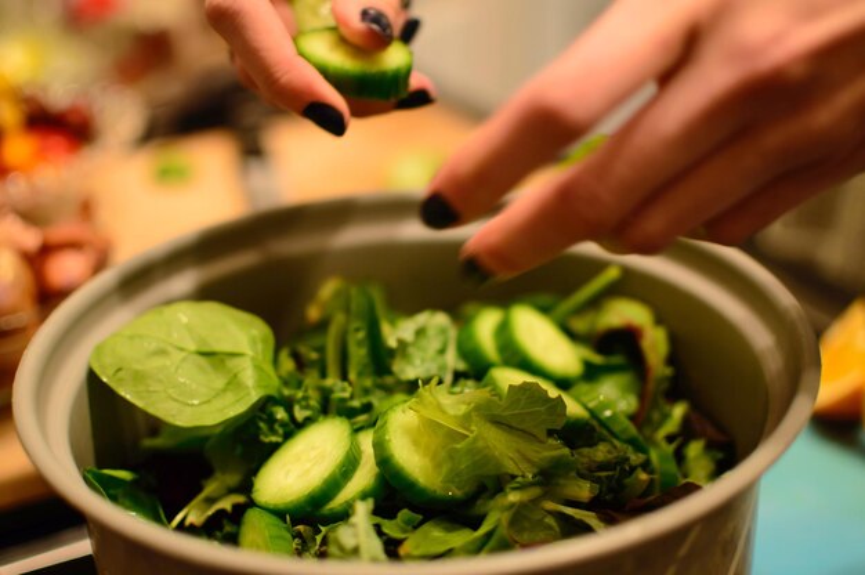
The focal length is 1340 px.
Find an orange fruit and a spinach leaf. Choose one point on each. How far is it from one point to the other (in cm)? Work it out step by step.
Orange fruit: at (843, 365), depth ≈ 58.3 cm
Spinach leaf: at (189, 362), depth ≈ 46.2 cm
Gap across the image ≈ 26.3 cm
Depth gap = 58.3 - 46.2 = 12.1 cm
Total distance = sqrt(gap across the image^2 + depth gap^2) = sqrt(26.3^2 + 12.1^2) = 28.9 cm
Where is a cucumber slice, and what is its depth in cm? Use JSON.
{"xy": [357, 65], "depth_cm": 43.8}
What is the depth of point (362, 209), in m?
0.549
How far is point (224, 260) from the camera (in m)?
0.528
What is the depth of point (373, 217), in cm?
55.2
